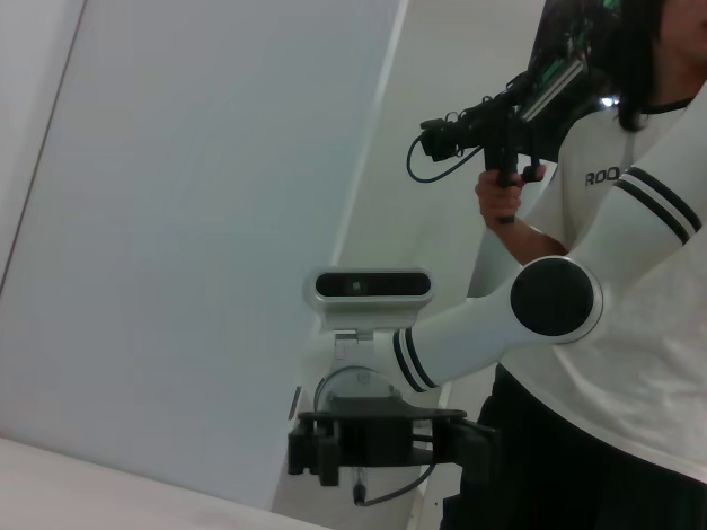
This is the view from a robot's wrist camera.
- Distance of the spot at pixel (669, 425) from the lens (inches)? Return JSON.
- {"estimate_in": 34}
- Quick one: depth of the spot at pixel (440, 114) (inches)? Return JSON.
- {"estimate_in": 81}
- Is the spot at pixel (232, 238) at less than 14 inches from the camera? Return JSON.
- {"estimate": false}
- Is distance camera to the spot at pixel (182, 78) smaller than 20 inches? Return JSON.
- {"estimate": false}
